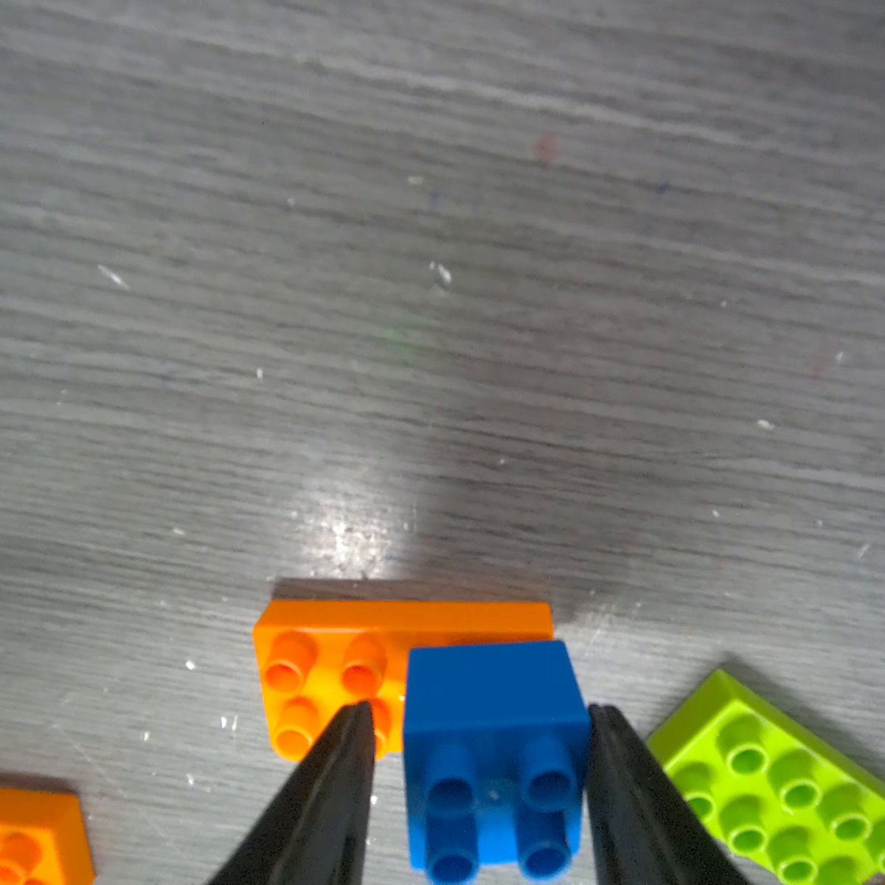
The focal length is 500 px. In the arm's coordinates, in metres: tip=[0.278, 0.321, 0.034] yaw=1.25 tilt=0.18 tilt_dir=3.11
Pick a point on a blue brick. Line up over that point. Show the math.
Blue brick: pixel (487, 682)
Where the gripper would land: (496, 728)
Gap right in the picture ~ -0.001 m
Gap up in the picture ~ 0.010 m
Picture right, in the arm's axes = (cos(yaw), sin(yaw)) = (cos(1.25), sin(1.25)) = (0.315, 0.949)
Picture up, in the arm's axes = (-sin(yaw), cos(yaw)) = (-0.949, 0.315)
Move = gap right * picture right + gap up * picture up = -0.001 * (0.315, 0.949) + 0.010 * (-0.949, 0.315) = (-0.010, 0.002) m
Goal = tip + move = (0.278, 0.321) + (-0.010, 0.002) = (0.268, 0.323) m
Length of the move = sqrt((-0.010)**2 + 0.002**2) = 0.010 m
Lined up already (within 0.02 m)? 0.010 < 0.02, so yes
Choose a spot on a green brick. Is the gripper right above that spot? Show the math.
Green brick: pixel (787, 773)
Where the gripper would land: (496, 728)
Gap right in the picture ~ 0.063 m
Gap up in the picture ~ -0.018 m
Picture right, in the arm's axes = (cos(yaw), sin(yaw)) = (cos(1.25), sin(1.25)) = (0.315, 0.949)
Picture up, in the arm's axes = (-sin(yaw), cos(yaw)) = (-0.949, 0.315)
Move = gap right * picture right + gap up * picture up = 0.063 * (0.315, 0.949) + (-0.018) * (-0.949, 0.315) = (0.037, 0.054) m
Goal = tip + move = (0.278, 0.321) + (0.037, 0.054) = (0.315, 0.375) m
Length of the move = sqrt(0.037**2 + 0.054**2) = 0.065 m
Lined up (within 0.02 m)? 0.065 >= 0.02, so no
